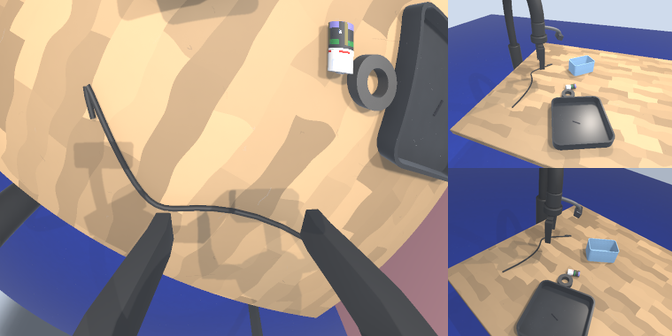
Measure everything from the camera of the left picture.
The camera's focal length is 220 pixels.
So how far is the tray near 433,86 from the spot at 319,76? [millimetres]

approx. 196 millimeters

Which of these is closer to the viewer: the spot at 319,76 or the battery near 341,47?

the battery near 341,47

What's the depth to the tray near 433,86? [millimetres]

approx. 200 millimeters

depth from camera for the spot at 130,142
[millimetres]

approx. 219 millimeters

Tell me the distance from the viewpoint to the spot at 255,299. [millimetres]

approx. 344 millimeters

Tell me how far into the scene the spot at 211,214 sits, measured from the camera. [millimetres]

approx. 261 millimeters

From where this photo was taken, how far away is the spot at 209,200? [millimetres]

approx. 252 millimeters

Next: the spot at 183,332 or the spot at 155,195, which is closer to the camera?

the spot at 155,195

